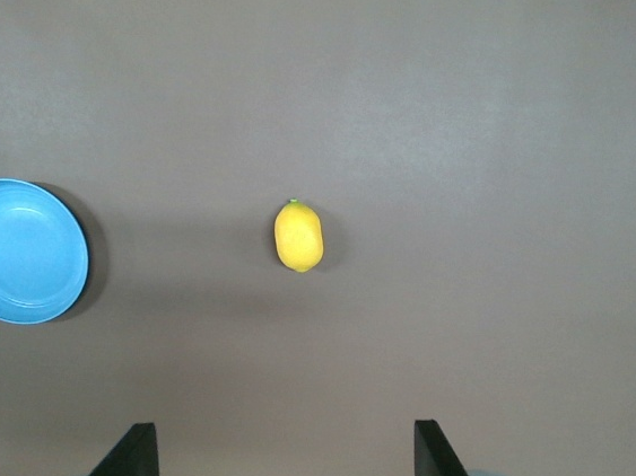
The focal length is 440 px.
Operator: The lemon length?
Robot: 87mm
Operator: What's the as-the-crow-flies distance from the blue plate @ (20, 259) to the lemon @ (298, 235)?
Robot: 393mm
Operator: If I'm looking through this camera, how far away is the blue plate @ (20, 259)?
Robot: 599mm
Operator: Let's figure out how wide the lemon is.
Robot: 59mm
